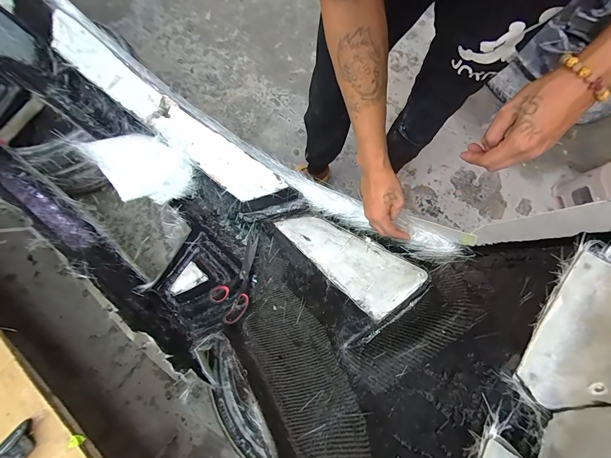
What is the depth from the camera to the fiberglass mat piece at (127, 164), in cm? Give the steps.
Opposite edges: (80, 152), (189, 159)
True span parallel to the image plane ≈ 29.5 cm
Span in the image = √((189 - 80)² + (159 - 152)²) = 109 px
Focal length ≈ 290 px
Depth = focal length · true span / span in the image = 290 · 29.5 / 109 = 78.5 cm
